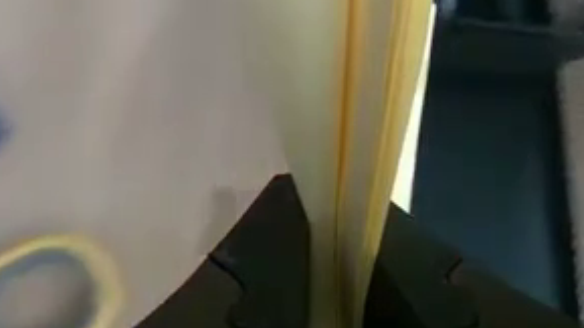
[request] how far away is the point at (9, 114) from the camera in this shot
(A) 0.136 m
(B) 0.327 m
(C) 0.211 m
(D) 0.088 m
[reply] (C) 0.211 m
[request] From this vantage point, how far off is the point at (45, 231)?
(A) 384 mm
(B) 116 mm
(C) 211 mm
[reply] (C) 211 mm
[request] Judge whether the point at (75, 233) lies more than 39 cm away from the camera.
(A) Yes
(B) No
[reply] (B) No
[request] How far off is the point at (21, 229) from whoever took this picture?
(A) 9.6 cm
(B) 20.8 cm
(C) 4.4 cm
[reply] (B) 20.8 cm
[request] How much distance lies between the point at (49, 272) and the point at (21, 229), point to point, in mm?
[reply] 16 mm
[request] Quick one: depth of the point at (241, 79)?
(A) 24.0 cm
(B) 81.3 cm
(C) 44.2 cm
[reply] (A) 24.0 cm
